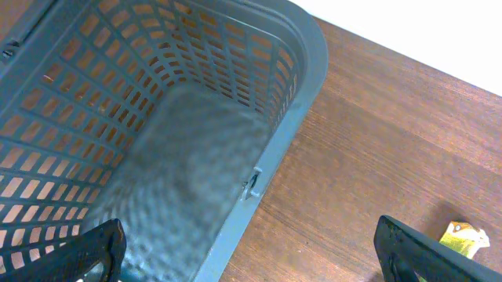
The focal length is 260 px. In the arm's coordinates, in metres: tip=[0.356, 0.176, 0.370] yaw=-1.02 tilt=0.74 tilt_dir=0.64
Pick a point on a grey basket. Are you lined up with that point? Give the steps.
Grey basket: at (157, 117)
Where the gripper would land if lowered vertically: (267, 218)
Offset right in the image ~ -0.213 m
Offset up in the image ~ 0.187 m
Image right, in the arm's axes = (cos(yaw), sin(yaw)) = (cos(-1.02), sin(-1.02)) = (0.523, -0.852)
Image up, in the arm's axes = (-sin(yaw), cos(yaw)) = (0.852, 0.523)
Move = offset right * image right + offset up * image up = -0.213 * (0.523, -0.852) + 0.187 * (0.852, 0.523) = (0.048, 0.279) m
New position = tip + move = (0.356, 0.176) + (0.048, 0.279) = (0.404, 0.455) m
Distance to move = sqrt(0.048**2 + 0.279**2) = 0.283 m
Lined up (within 0.02 m)? 0.283 >= 0.02, so no
